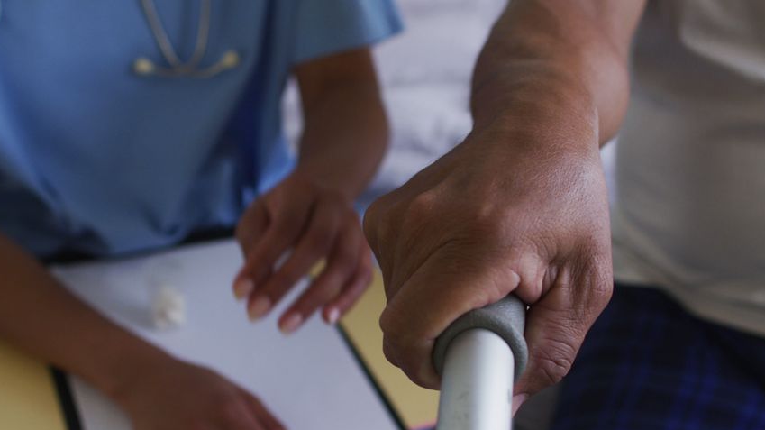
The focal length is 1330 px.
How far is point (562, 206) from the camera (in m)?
0.504
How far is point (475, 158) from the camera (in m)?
0.518
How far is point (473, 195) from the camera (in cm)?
50.4
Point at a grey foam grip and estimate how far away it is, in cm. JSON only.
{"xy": [492, 321], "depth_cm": 47.2}
